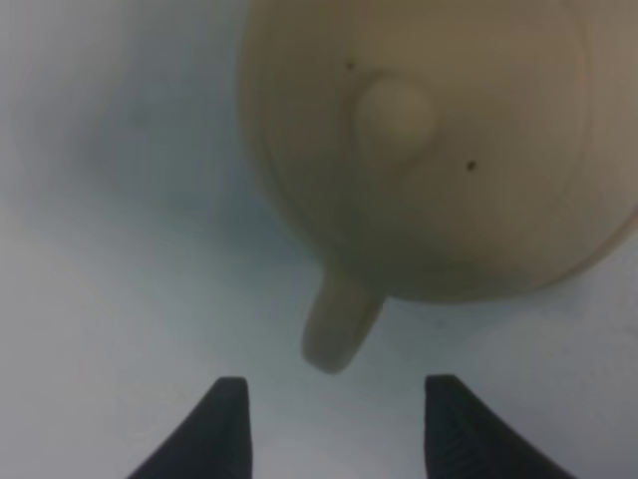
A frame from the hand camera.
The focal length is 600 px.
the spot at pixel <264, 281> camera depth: 199 millimetres
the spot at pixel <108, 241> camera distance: 216 millimetres
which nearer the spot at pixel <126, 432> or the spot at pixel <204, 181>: The spot at pixel <204, 181>
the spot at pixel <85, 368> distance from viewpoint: 239 millimetres
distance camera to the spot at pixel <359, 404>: 201 millimetres
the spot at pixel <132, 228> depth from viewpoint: 211 millimetres
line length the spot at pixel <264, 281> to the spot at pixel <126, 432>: 94 millimetres
